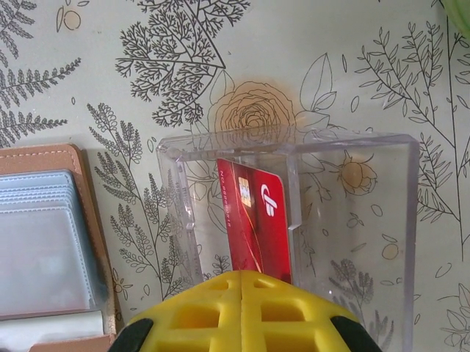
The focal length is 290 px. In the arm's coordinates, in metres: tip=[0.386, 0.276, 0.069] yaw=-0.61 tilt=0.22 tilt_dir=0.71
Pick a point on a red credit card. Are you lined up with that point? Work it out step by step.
Red credit card: at (253, 219)
Spot straight below the gripper: (236, 246)
Offset right in the image ≈ 0.006 m
Offset up in the image ≈ 0.016 m
Image right, in the arm's axes = (cos(yaw), sin(yaw)) = (cos(-0.61), sin(-0.61)) = (0.820, -0.573)
Image up, in the arm's axes = (-sin(yaw), cos(yaw)) = (0.573, 0.820)
Move = offset right × image right + offset up × image up = 0.006 × (0.820, -0.573) + 0.016 × (0.573, 0.820) = (0.014, 0.010) m
Goal = tip + move = (0.386, 0.276) + (0.014, 0.010) = (0.400, 0.286) m
Distance to move = √(0.014² + 0.010²) = 0.017 m
Lined up (within 0.02 m)? 0.017 < 0.02, so yes
